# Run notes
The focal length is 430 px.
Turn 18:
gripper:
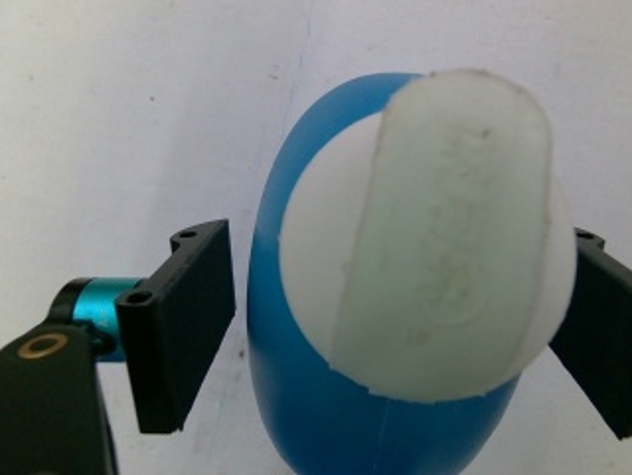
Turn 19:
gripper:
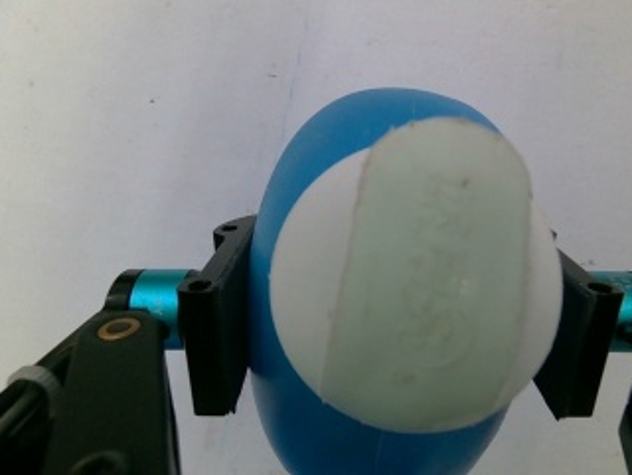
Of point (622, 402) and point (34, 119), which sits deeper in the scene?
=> Point (34, 119), it's more distant.
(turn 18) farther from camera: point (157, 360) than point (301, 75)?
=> No
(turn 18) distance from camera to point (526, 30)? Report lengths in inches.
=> That's 9.3 in.
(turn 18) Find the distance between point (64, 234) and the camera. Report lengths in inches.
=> 9.8 in from the camera.
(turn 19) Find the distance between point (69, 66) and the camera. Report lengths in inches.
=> About 10.0 in from the camera.
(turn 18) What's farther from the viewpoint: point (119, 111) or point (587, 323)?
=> Point (119, 111) is farther.
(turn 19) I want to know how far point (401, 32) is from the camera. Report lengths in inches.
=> 9.4 in from the camera.
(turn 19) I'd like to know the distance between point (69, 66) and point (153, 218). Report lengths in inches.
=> Best guess: 4.0 in.
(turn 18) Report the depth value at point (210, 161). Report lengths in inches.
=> Close to 9.6 in.
